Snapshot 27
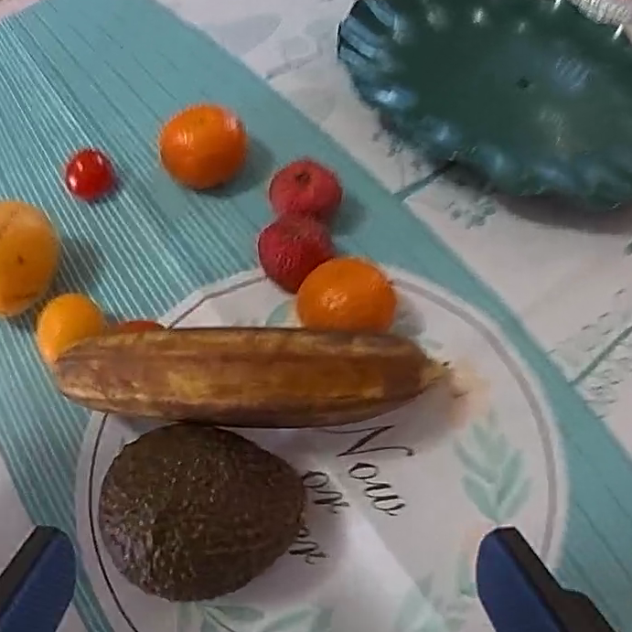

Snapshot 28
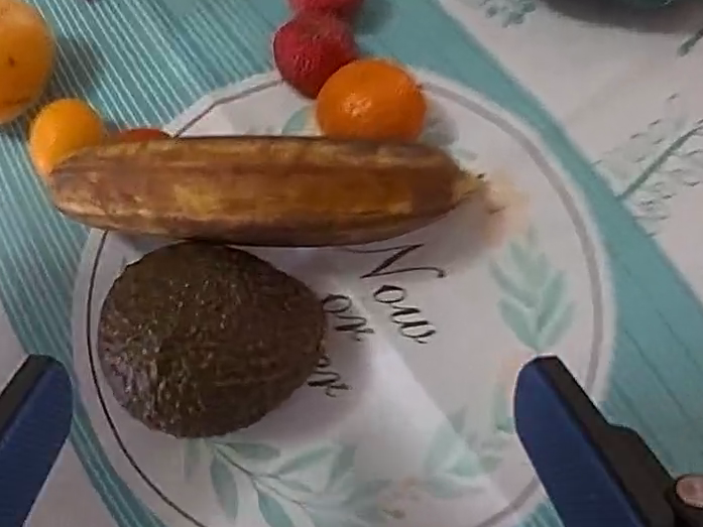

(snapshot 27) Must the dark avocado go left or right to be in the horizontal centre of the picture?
right
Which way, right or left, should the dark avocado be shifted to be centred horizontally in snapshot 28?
right
